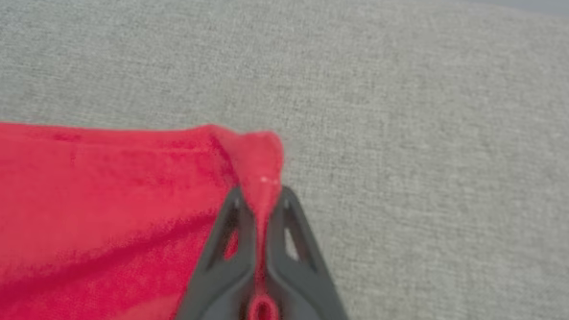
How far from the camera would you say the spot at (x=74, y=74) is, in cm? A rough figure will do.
18 centimetres

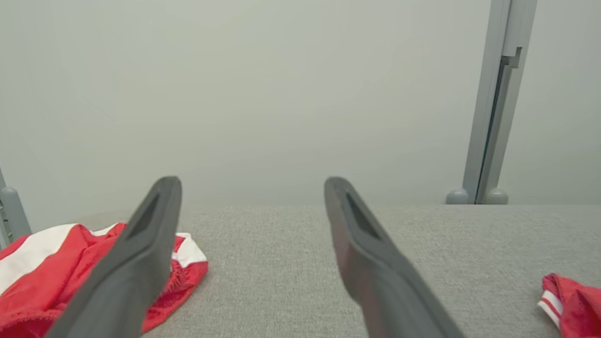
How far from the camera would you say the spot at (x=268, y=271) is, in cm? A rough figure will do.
34 centimetres

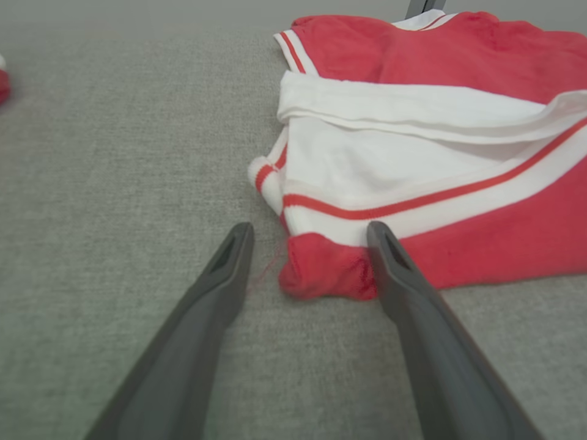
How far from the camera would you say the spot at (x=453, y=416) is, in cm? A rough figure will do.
5 centimetres

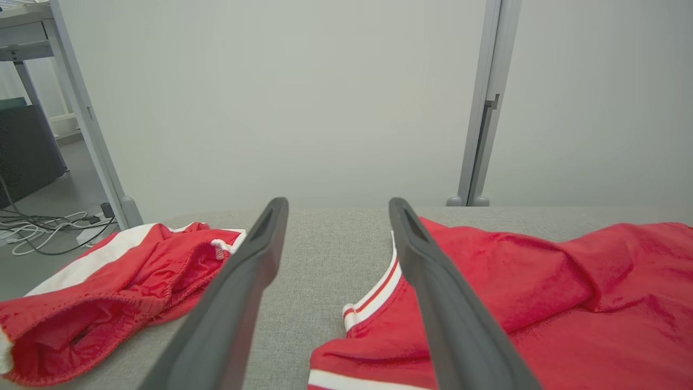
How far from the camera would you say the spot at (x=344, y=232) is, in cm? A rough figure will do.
37 centimetres

